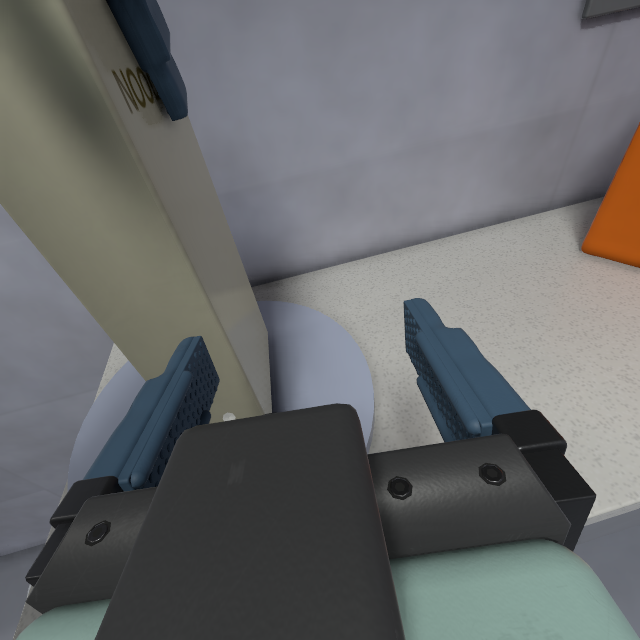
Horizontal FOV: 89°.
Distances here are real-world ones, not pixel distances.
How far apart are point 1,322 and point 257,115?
0.489m

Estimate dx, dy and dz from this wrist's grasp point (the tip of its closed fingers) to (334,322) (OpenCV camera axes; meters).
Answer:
(0.025, -0.008, 0.265)

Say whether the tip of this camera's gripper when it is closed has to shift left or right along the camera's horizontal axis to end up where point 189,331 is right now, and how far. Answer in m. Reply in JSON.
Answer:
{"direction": "left", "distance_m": 0.076}

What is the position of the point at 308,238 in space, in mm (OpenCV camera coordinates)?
(-18, -129, 511)

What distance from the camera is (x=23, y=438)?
67.0 cm

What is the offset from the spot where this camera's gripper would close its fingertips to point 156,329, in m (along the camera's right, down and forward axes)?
(-0.094, -0.005, 0.041)

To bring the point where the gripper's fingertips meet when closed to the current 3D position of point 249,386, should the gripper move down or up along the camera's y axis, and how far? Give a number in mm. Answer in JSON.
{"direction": "down", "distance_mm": 40}

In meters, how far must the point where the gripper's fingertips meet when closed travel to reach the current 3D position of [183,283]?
0.081

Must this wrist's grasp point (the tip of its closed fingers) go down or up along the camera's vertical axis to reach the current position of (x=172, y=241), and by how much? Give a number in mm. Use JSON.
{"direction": "up", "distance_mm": 51}

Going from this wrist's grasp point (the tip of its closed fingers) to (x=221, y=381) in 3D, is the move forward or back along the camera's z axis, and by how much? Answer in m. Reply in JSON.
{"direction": "forward", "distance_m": 0.080}

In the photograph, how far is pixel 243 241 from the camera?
0.491m

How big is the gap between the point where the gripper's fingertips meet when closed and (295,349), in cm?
24.4

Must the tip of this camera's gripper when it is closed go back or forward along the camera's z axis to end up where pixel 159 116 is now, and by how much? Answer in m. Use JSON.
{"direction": "forward", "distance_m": 0.023}

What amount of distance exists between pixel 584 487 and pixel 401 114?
470mm

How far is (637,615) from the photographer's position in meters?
0.715

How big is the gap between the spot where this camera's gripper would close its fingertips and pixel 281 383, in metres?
0.219

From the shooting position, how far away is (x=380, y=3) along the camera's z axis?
1.136 feet

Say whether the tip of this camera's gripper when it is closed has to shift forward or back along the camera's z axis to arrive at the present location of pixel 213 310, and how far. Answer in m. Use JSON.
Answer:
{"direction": "forward", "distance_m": 0.041}

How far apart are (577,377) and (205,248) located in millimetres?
385

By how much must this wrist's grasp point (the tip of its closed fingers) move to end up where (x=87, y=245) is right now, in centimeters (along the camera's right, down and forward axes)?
(-10.9, -4.8, 0.3)
